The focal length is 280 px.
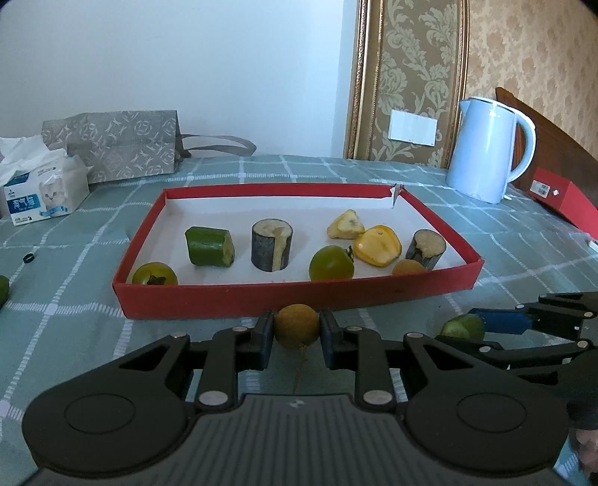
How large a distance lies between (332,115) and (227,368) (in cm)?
82.6

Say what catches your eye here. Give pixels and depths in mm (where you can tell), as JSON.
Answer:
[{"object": "small orange fruit", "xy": [297, 326], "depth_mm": 136}, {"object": "red tray", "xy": [299, 299]}]

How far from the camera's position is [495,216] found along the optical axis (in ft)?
1.473

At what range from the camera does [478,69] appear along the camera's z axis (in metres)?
0.712

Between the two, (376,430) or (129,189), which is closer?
(376,430)

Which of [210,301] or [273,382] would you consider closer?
[273,382]

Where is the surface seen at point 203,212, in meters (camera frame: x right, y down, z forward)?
(-0.115, -0.046, 0.333)

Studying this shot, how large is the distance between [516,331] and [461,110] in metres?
0.582

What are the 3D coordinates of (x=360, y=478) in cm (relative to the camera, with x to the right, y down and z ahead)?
(1.1, 4.1, 3.7)

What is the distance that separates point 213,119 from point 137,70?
28.3cm

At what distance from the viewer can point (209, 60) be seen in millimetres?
608

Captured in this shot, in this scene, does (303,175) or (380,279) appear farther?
(303,175)

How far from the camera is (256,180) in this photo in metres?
0.453

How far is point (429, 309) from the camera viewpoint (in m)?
0.220

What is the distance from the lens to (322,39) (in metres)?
0.637

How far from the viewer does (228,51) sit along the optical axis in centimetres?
60.7

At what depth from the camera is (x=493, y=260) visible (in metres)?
0.302

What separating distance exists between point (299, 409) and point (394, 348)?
5.0 centimetres
